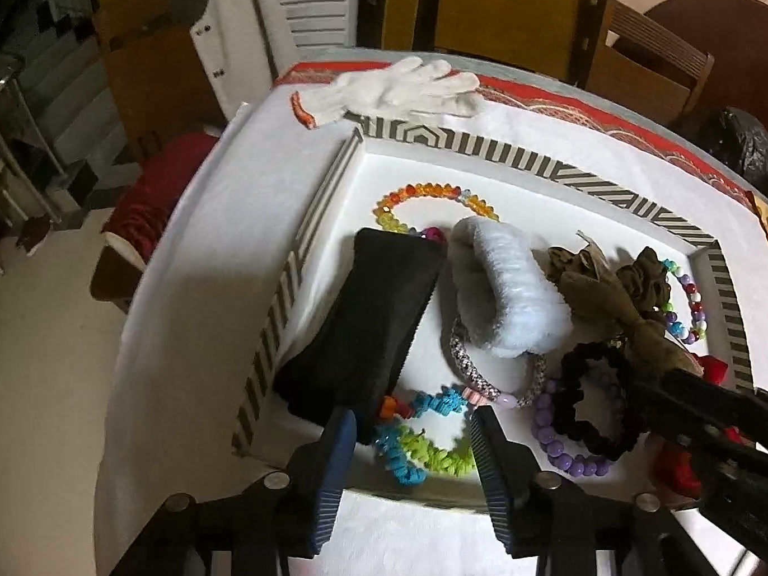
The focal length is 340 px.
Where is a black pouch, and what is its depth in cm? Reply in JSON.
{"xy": [350, 364], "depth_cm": 15.1}
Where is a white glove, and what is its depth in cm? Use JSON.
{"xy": [409, 89], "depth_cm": 27.9}
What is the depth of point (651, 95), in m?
0.570
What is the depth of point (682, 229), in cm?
22.8
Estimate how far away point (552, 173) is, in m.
0.225
